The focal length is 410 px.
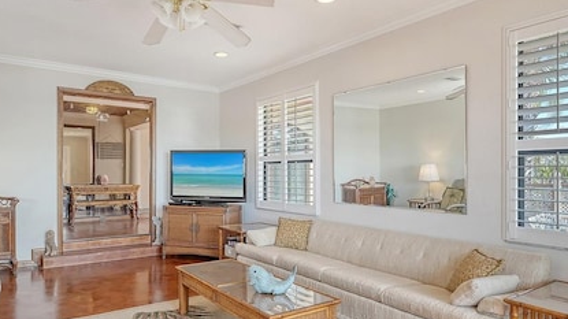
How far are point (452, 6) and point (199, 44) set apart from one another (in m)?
2.65

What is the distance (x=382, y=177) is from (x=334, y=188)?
69cm

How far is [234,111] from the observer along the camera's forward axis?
6655mm

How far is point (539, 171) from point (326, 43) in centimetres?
254

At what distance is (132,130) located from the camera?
418 inches

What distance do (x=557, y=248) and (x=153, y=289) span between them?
147 inches

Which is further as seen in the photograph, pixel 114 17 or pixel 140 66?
pixel 140 66

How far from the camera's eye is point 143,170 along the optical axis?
10.5 metres

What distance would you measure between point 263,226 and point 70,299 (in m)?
2.45

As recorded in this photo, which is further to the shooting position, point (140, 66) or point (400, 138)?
point (140, 66)

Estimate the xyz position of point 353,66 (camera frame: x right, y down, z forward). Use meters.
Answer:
(0.74, -0.99, 4.44)

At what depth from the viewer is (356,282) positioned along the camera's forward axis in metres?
3.22

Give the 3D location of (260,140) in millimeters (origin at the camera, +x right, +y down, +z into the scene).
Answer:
(-347, -275, 6005)

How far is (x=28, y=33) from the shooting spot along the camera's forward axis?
4.27m

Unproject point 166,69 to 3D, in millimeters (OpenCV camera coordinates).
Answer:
(-1673, -1273, 5810)

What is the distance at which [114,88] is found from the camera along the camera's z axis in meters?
6.00

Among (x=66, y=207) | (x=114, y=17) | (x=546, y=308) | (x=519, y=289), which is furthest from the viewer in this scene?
(x=66, y=207)

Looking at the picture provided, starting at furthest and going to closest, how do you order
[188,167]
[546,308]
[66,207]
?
[66,207] → [188,167] → [546,308]

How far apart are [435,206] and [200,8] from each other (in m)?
2.51

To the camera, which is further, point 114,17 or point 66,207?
point 66,207

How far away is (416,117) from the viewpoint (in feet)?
12.4

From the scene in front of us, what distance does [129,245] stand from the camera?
6.15 metres

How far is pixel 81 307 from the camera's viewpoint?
148 inches
